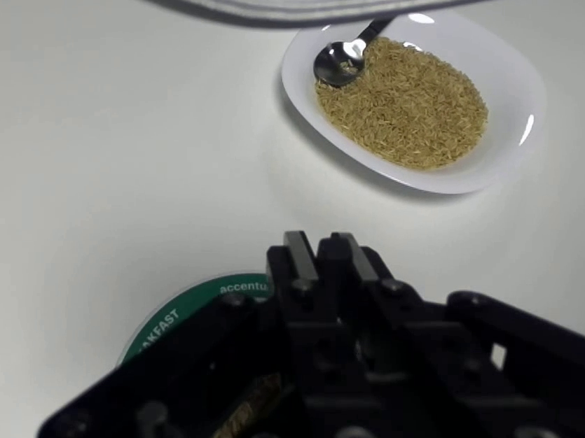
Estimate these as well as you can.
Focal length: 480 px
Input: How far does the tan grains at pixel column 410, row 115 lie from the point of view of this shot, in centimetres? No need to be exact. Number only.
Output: 43
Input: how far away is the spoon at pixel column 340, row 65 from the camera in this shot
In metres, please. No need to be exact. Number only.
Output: 0.44
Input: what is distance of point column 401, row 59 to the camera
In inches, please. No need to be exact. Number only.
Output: 19
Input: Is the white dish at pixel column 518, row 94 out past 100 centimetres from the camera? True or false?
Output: False
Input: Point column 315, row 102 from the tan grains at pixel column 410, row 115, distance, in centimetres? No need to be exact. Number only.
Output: 8
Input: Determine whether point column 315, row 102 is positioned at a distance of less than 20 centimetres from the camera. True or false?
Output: False
